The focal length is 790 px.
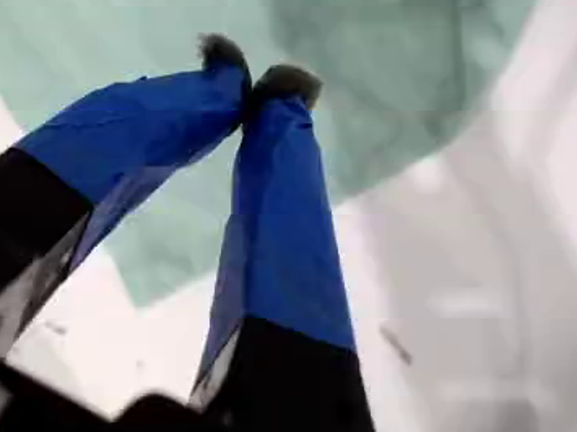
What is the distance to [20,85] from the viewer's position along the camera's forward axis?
0.37m

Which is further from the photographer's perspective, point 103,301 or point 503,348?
point 103,301

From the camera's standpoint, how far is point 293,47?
11.85 inches

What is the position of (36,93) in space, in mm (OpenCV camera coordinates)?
(-119, -58, 370)

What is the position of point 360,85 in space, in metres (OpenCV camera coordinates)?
(0.027, -0.049, 0.296)

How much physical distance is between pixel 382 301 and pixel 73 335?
0.18 m

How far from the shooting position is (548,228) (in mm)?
290

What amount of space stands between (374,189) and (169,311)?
12.9 cm

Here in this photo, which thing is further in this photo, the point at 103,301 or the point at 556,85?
the point at 103,301

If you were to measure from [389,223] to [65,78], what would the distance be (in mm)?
162

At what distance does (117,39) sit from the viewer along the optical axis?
336 millimetres

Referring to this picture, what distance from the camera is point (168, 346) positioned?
1.288 feet

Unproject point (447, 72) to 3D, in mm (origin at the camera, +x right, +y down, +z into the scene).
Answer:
(55, -50, 278)

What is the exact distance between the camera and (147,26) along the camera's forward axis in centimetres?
32.6

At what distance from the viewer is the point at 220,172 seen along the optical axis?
13.58 inches

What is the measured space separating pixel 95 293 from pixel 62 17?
140 mm

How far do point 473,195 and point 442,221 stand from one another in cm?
1.6

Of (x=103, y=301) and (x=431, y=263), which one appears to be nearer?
(x=431, y=263)

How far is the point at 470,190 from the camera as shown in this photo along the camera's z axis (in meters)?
0.30

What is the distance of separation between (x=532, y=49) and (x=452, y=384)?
14.0 cm

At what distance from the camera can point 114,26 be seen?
335 mm
